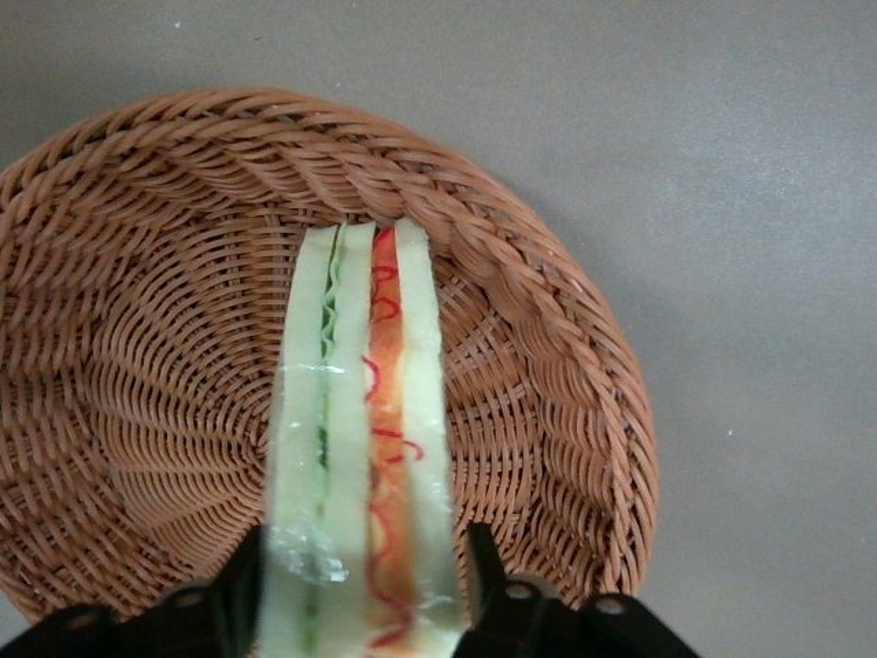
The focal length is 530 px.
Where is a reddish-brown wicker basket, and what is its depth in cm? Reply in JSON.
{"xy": [152, 344], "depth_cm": 23.3}
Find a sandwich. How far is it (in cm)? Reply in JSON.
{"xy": [363, 413], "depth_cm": 15.4}
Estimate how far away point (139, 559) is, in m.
0.266
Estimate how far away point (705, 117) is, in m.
0.196
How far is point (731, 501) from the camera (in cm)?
24.2
